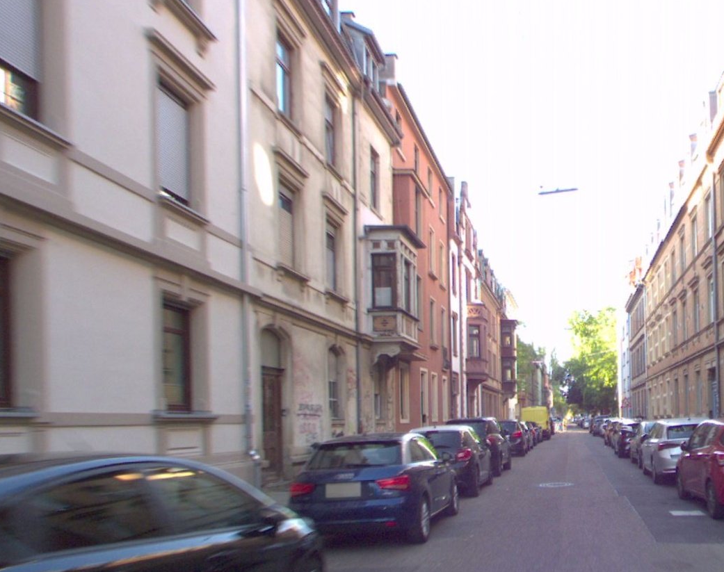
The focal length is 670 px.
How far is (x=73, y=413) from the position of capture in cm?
972

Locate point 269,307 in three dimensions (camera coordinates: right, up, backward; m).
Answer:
(-1.74, -0.49, -15.34)

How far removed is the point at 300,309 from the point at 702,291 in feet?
60.6

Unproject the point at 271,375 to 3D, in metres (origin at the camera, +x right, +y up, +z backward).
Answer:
(-1.81, -1.95, -15.70)

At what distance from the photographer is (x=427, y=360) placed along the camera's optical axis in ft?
87.9

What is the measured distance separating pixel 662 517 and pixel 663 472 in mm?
5298

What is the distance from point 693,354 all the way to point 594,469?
1274cm

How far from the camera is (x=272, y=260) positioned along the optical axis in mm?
15750

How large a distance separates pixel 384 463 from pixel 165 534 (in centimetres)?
500

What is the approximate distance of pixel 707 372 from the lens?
2538 centimetres

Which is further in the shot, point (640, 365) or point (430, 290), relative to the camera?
point (640, 365)

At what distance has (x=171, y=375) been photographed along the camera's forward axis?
41.8 feet

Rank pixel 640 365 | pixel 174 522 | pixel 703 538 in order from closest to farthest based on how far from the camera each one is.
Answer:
pixel 174 522 < pixel 703 538 < pixel 640 365

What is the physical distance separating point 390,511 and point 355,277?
13530 mm

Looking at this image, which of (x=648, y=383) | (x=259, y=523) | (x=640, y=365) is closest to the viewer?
(x=259, y=523)

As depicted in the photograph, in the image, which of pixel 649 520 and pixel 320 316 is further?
pixel 320 316

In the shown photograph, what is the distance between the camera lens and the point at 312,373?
17.4 metres

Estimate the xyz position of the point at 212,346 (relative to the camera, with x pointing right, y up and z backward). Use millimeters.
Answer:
(-2448, -1112, -13111)

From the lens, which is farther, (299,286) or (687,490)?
(299,286)

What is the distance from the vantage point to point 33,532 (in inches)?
114

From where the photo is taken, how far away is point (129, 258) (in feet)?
36.8

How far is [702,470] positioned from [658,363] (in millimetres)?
33493

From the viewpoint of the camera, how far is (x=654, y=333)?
4273 centimetres
